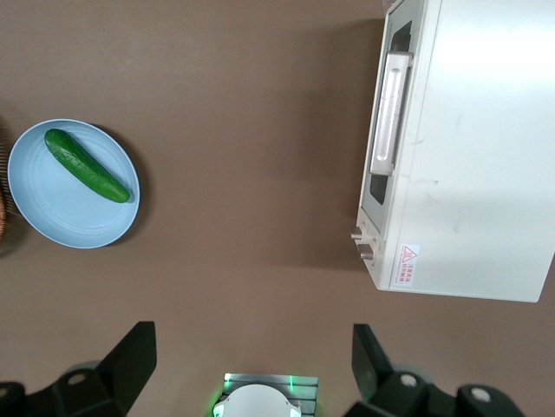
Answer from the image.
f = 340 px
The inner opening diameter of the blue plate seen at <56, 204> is 0.21 meters.
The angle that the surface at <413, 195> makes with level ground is 2 deg.
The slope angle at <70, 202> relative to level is 0 deg.
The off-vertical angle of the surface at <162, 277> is 90 deg.
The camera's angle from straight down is 17 deg.
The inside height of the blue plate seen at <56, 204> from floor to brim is 0.02 meters.
